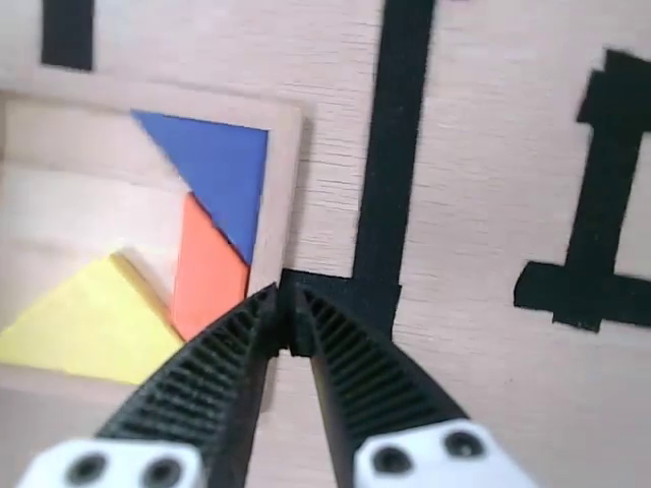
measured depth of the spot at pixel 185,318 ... 171 mm
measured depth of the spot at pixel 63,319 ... 171 mm
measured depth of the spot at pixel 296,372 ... 182 mm
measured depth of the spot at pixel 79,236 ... 174 mm
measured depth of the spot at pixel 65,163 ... 171 mm
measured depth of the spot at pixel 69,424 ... 186 mm
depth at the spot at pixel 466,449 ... 79 mm
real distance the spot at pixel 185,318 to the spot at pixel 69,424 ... 70 mm
